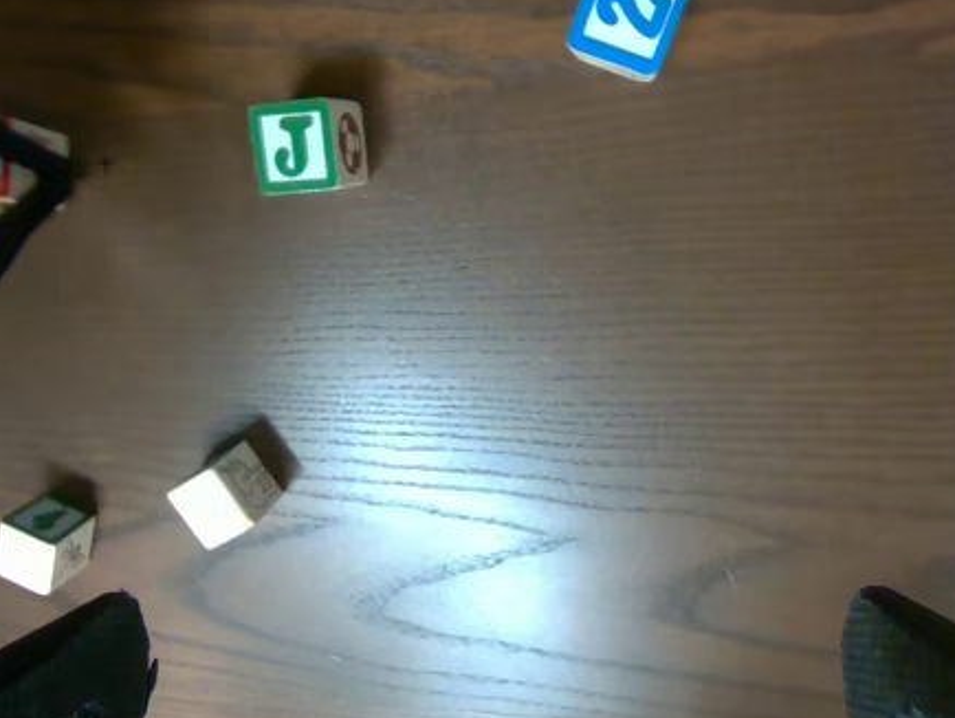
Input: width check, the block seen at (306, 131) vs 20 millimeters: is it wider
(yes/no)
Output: yes
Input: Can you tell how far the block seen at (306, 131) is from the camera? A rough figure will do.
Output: approx. 24 centimeters
